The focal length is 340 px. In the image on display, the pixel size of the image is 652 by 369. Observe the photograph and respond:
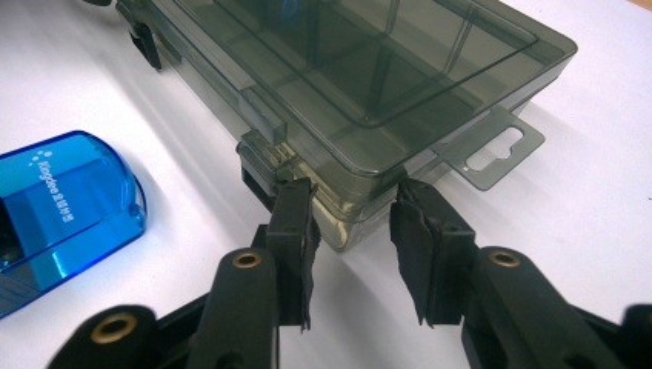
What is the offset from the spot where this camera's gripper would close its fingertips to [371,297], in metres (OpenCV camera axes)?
(0.008, 0.035, 0.011)

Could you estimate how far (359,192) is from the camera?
8.3 centimetres

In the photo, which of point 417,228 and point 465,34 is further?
point 465,34

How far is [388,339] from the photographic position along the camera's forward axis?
0.12 metres

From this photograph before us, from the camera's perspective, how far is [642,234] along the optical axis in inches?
5.84

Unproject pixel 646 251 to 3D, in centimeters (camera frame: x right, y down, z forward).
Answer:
(13.9, 2.9, 14.4)

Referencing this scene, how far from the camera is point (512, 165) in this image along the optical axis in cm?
11.4

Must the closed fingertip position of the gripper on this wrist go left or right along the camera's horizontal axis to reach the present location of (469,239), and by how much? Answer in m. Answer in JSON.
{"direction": "right", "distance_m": 0.021}

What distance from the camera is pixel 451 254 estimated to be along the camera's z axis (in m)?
0.07

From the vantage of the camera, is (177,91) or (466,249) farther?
(177,91)

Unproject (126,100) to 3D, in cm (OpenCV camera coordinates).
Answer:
(-10.2, -4.3, 17.0)

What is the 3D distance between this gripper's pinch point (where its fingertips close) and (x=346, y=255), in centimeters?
2.9

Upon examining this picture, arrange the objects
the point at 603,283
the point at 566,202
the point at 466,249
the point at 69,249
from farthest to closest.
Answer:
the point at 566,202 → the point at 603,283 → the point at 69,249 → the point at 466,249

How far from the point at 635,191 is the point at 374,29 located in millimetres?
164

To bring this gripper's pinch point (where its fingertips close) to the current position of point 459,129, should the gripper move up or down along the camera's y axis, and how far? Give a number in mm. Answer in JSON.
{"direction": "up", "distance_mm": 22}

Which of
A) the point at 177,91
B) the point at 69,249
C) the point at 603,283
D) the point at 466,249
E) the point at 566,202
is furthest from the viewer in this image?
the point at 177,91

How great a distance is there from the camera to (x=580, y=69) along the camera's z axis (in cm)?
21.5

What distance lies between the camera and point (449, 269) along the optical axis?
0.07 m

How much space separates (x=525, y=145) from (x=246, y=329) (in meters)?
0.11

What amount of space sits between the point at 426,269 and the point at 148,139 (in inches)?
5.52

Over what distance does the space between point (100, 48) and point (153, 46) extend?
0.154 feet

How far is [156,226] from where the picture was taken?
0.436 feet

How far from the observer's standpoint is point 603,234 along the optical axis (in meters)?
0.15

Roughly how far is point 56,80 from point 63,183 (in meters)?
0.08

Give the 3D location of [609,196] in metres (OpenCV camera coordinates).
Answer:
(0.136, 0.006, 0.159)

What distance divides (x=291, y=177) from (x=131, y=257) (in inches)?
2.95

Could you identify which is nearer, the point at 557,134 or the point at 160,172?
the point at 160,172
